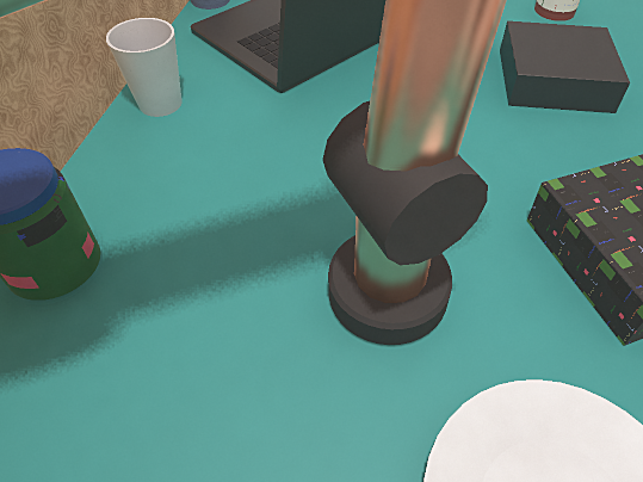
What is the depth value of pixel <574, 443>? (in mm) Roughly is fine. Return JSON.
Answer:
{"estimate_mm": 431}
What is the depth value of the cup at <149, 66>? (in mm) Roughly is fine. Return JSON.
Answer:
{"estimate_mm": 644}
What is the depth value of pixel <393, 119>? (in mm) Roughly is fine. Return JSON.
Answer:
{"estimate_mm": 340}
